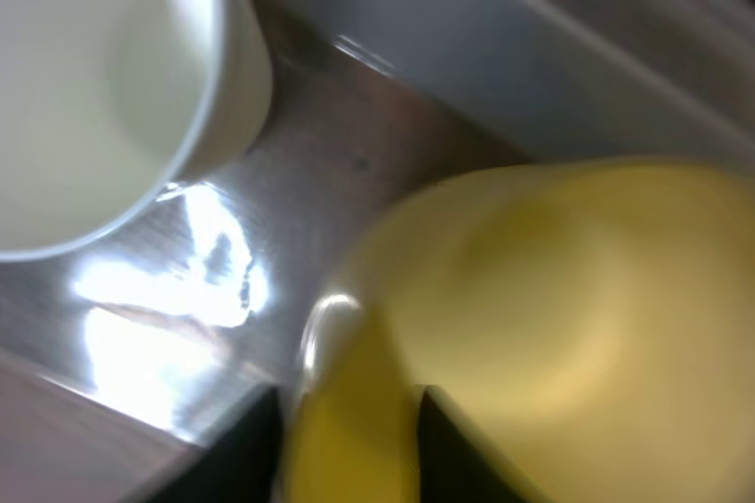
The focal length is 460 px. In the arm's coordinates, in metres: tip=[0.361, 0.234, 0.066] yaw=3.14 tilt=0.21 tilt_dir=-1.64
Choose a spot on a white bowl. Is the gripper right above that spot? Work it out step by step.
White bowl: pixel (122, 75)
Going straight down, the gripper lands at: (340, 303)
Error right in the picture: about -0.073 m
Error up in the picture: about 0.078 m
Picture right, in the arm's axes = (cos(yaw), sin(yaw)) = (cos(3.14), sin(3.14)) = (-1.000, 0.002)
Picture up, in the arm's axes = (-sin(yaw), cos(yaw)) = (-0.002, -1.000)
Move = error right * picture right + error up * picture up = -0.073 * (-1.000, 0.002) + 0.078 * (-0.002, -1.000) = (0.073, -0.078) m
Target = tip + move = (0.361, 0.234) + (0.073, -0.078) = (0.434, 0.156) m
Distance to move = sqrt(0.073^2 + (-0.078)^2) = 0.107 m
Lined up (within 0.02 m)? 0.107 >= 0.02, so no
